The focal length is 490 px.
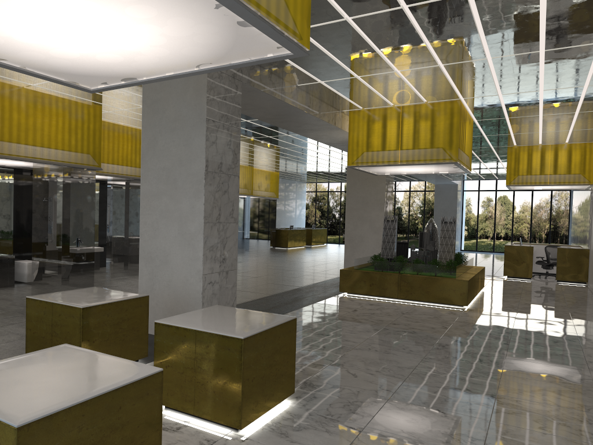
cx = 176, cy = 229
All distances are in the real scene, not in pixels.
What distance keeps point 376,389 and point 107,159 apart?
13258mm

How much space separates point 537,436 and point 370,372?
250 cm

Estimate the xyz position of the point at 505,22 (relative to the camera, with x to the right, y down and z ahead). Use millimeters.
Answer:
(5592, -3512, 8384)

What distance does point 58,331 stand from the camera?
7.42 m

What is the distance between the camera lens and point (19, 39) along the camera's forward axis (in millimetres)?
4702

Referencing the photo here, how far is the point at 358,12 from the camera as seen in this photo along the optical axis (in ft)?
26.6

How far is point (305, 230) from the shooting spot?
1633 inches

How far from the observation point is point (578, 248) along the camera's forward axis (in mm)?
20591

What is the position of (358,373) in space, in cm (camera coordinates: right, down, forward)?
(296, 233, 805)

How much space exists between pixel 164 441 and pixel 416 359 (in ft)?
18.5

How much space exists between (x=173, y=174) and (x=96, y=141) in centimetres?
646

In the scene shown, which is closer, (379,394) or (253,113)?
(379,394)

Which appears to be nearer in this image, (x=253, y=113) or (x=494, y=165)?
(x=253, y=113)

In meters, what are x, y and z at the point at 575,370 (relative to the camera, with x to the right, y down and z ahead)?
(6.87, 2.42, 8.51)

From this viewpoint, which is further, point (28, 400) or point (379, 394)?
point (379, 394)

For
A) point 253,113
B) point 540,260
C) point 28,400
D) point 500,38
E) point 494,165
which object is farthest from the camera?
point 494,165

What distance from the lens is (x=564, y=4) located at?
25.1 ft

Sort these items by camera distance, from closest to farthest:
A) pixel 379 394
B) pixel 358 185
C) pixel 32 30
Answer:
pixel 32 30 < pixel 379 394 < pixel 358 185

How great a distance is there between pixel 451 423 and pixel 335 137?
42.4ft

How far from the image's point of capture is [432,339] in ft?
34.2

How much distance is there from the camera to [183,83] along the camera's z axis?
975cm

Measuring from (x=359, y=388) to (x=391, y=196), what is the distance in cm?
1600

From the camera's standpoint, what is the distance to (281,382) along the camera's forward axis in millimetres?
6438
